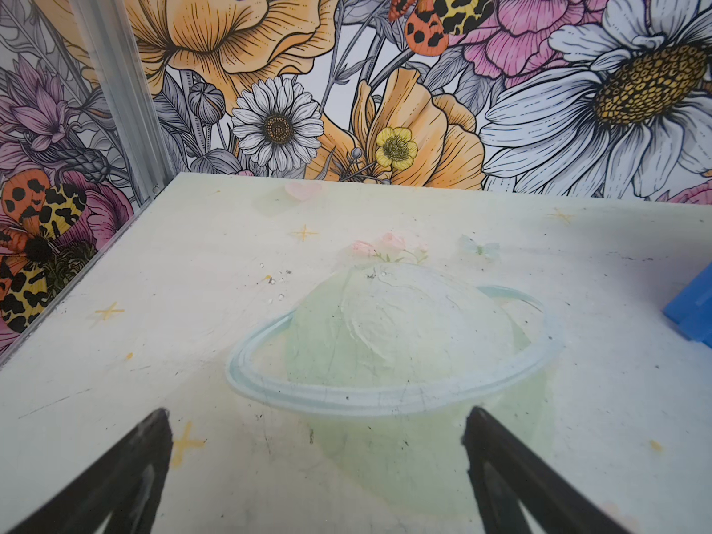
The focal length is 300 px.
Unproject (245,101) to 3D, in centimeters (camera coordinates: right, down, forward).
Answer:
(-15.1, -21.0, 38.4)

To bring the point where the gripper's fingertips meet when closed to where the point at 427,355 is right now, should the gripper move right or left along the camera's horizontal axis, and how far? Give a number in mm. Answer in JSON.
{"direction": "right", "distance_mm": 66}

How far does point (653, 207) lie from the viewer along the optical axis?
17.77 inches

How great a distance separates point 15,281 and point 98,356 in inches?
5.73

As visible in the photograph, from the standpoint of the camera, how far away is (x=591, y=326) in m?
0.283

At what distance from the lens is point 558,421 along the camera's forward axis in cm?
21.9

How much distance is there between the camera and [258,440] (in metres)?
0.184

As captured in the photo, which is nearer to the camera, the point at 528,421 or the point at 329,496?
the point at 329,496

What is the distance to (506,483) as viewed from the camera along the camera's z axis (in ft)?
0.275

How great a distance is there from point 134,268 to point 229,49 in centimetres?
27.1

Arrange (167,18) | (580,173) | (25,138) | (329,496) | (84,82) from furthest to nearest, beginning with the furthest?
1. (580,173)
2. (167,18)
3. (84,82)
4. (25,138)
5. (329,496)

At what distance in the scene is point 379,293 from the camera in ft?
0.937

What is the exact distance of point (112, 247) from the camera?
29.2 centimetres

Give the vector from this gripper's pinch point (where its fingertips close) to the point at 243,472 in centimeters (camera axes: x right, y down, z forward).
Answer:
(-5.4, 6.4, 7.7)

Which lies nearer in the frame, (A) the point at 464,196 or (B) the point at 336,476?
(B) the point at 336,476

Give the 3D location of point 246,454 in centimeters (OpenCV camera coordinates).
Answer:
(-6.7, 10.6, 17.8)

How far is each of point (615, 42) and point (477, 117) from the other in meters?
0.146

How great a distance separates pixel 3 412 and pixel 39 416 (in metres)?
0.025

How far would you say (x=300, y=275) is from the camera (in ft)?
0.955

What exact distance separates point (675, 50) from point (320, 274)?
457mm

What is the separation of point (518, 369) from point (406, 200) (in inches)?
9.21

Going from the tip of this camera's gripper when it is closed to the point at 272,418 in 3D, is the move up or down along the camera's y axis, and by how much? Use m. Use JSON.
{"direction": "down", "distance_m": 0.045}

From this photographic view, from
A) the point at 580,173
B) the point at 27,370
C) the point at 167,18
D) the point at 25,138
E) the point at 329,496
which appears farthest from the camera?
the point at 580,173

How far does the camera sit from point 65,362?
200 mm

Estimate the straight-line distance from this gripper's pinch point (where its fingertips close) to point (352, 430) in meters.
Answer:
0.113

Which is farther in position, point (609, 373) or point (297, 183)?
point (297, 183)

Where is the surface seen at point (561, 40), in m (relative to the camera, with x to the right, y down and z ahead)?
(0.227, -0.238, 0.359)
